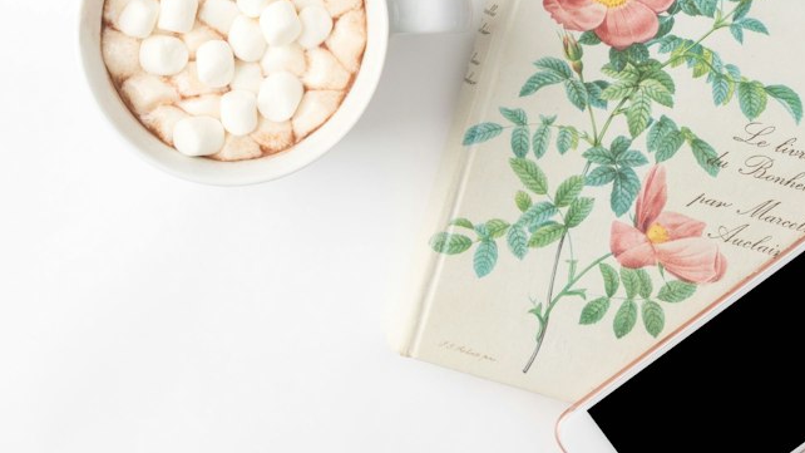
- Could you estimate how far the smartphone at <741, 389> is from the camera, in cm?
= 67.8
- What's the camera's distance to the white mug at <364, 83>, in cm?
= 60.5
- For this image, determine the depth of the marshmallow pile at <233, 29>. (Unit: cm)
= 61.3
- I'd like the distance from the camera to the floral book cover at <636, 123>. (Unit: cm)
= 68.1
